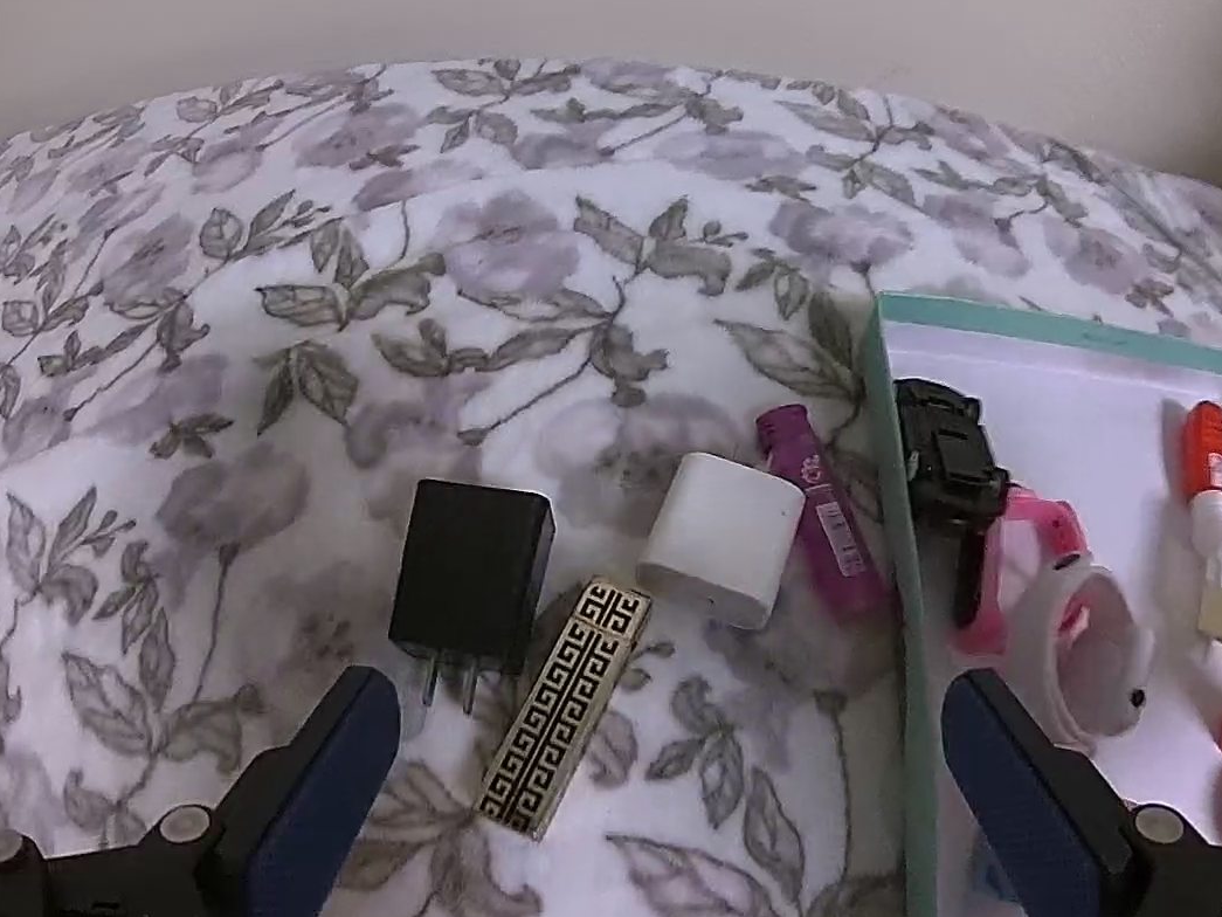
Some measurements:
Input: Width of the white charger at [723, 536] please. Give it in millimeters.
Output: Around 41 mm.
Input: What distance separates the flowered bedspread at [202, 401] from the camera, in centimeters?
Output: Around 25.3 cm.
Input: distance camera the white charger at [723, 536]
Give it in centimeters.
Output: Around 21.3 cm.
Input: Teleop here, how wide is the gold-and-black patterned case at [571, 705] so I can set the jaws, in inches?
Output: Around 0.9 in.
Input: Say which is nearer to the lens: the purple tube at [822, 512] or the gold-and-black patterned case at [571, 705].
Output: The gold-and-black patterned case.
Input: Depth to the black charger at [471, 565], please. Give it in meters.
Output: Around 0.200 m.
